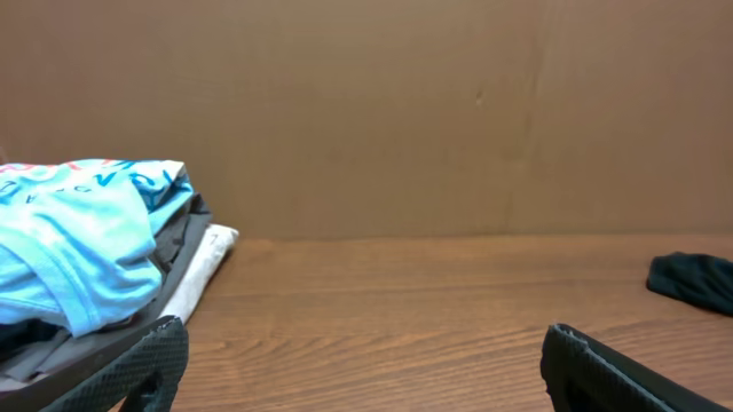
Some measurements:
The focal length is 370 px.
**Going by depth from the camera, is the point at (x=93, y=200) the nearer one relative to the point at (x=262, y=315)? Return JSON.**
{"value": true}

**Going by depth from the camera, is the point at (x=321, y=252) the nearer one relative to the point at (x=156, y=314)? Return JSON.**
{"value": false}

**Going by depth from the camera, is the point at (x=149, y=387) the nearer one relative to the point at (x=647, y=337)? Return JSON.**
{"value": true}

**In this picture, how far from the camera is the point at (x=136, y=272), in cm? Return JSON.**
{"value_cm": 33.6}

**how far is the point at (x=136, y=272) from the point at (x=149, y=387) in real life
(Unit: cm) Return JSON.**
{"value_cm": 30.2}

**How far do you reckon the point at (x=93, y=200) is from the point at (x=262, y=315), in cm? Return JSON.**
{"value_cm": 21.8}

